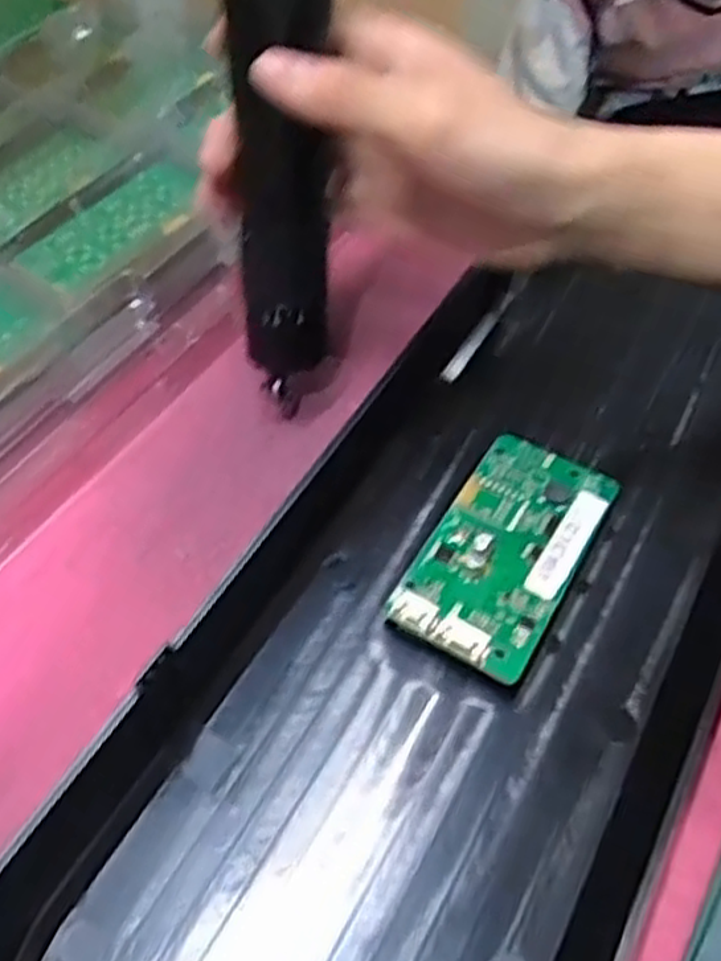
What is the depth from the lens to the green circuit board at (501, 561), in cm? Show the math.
Edge pixels: (552, 451), (445, 654)
Actual span across the line of sight ≈ 8.2 cm
Span in pixels = sqrt((552 - 445)^2 + (654 - 451)^2) = 229 px
Focal length ≈ 880 px
Distance from the camera = focal length * actual span / span in pixels = 880 * 8.2 / 229 = 31.5 cm
